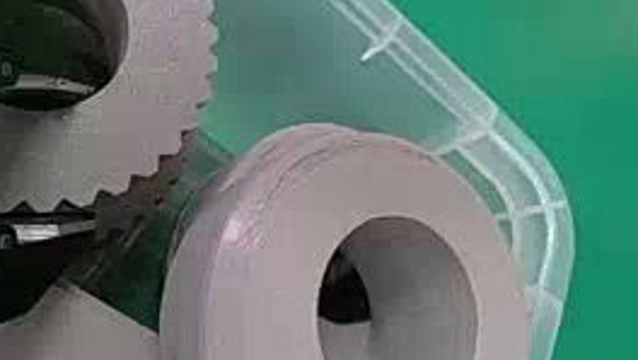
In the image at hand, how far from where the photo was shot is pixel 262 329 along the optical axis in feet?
0.37

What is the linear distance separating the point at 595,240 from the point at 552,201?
27.8cm

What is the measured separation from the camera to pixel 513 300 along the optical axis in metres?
0.15

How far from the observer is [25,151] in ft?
0.42

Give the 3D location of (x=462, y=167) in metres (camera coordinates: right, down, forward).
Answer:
(0.054, -0.005, 0.199)

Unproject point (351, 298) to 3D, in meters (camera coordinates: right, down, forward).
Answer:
(0.011, 0.042, 0.189)

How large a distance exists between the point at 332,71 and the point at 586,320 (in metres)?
0.32

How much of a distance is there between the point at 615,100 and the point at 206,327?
50.2 centimetres

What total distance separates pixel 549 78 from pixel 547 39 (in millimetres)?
40

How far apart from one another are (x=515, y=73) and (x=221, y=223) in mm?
378

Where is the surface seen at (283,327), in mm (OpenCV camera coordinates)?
(-8, 32, 115)

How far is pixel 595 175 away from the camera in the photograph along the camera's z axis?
452 millimetres

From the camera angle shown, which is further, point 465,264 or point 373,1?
point 373,1

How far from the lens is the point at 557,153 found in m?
0.43

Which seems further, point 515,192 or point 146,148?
point 515,192

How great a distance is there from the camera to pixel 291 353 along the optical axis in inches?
4.50

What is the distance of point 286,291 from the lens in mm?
117

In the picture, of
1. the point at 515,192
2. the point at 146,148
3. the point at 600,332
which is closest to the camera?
the point at 146,148

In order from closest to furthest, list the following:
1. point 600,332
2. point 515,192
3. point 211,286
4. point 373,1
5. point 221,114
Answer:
point 211,286 < point 373,1 < point 515,192 < point 221,114 < point 600,332

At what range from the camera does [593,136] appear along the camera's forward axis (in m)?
0.47

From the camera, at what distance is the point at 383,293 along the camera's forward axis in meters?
0.18

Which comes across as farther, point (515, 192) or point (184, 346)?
point (515, 192)

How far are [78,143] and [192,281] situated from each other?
48mm
